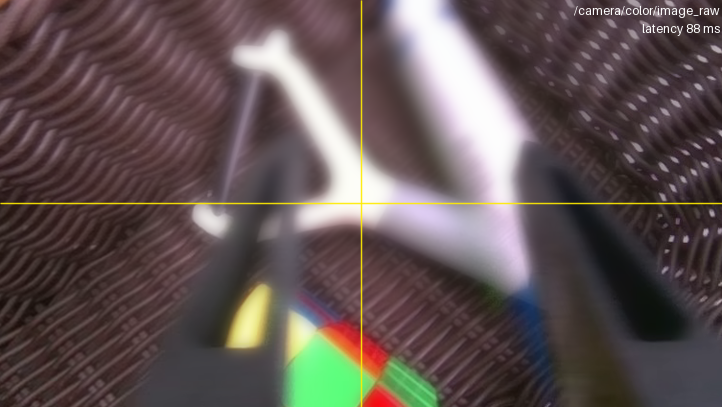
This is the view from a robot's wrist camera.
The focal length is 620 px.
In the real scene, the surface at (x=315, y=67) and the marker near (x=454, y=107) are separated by 5.5 cm, point to point.
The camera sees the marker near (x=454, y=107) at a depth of 20.0 cm.
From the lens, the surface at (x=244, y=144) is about 20.4 cm away.
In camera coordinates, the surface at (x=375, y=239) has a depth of 21.4 cm.
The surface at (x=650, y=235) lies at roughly 21.0 cm from the camera.
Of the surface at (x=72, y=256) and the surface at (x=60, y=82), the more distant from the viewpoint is the surface at (x=72, y=256).
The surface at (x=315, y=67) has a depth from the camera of 22.2 cm.
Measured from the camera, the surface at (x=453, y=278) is 21.1 cm away.
